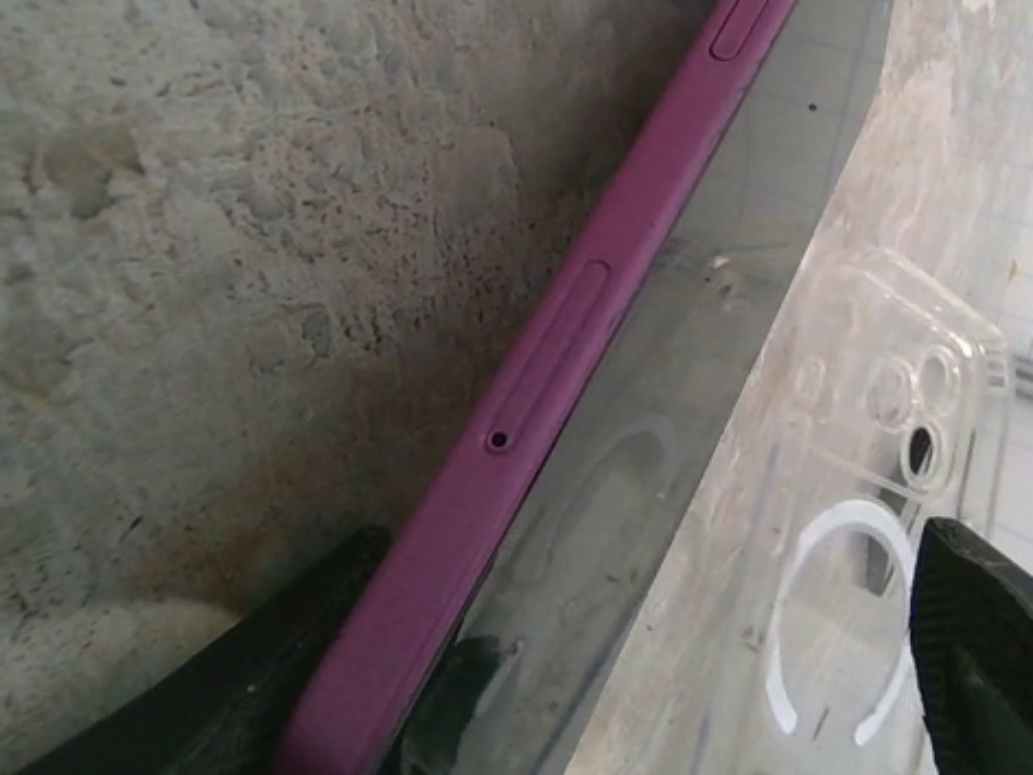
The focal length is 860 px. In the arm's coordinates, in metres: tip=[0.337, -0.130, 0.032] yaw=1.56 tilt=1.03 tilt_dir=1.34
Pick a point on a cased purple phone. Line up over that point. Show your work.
Cased purple phone: pixel (460, 679)
Where the gripper would land: (473, 470)
Gap right in the picture ≈ -0.025 m
Gap up in the picture ≈ 0.015 m, ignoring height (the point only appears below the landing spot because of the viewpoint)
Picture right, in the arm's axes = (cos(yaw), sin(yaw)) = (cos(1.56), sin(1.56)) = (0.011, 1.000)
Picture up, in the arm's axes = (-sin(yaw), cos(yaw)) = (-1.000, 0.011)
Move = gap right × picture right + gap up × picture up = -0.025 × (0.011, 1.000) + 0.015 × (-1.000, 0.011) = (-0.015, -0.025) m
Target = tip + move = (0.337, -0.130) + (-0.015, -0.025) = (0.322, -0.155) m
Length of the move = √((-0.015)² + (-0.025)²) = 0.029 m
Already lined up (within 0.02 m)? 0.029 ≥ 0.02, so no
